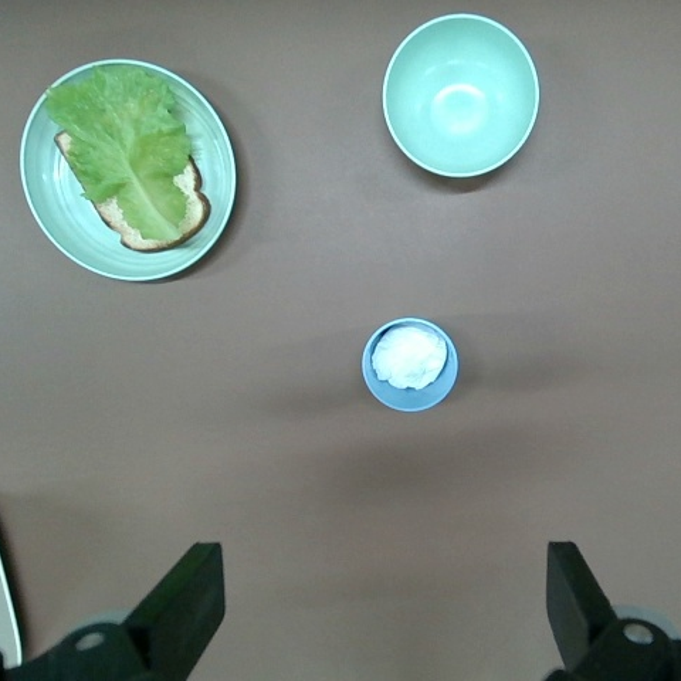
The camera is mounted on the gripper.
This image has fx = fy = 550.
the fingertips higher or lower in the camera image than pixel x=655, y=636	higher
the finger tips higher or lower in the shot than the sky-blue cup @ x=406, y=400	lower
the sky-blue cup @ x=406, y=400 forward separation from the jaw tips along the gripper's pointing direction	35.8 centimeters
